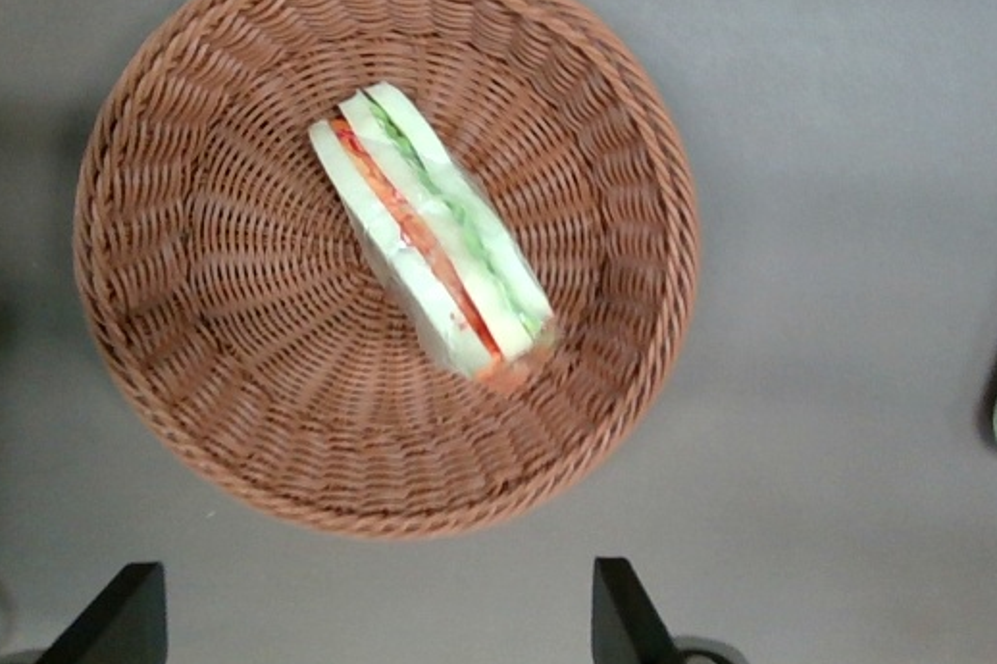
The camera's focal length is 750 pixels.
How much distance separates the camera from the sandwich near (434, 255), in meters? 0.308m
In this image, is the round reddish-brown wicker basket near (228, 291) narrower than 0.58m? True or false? true
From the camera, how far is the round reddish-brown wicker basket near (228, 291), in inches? 15.5in
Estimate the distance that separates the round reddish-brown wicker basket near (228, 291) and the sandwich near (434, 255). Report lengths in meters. 0.144m
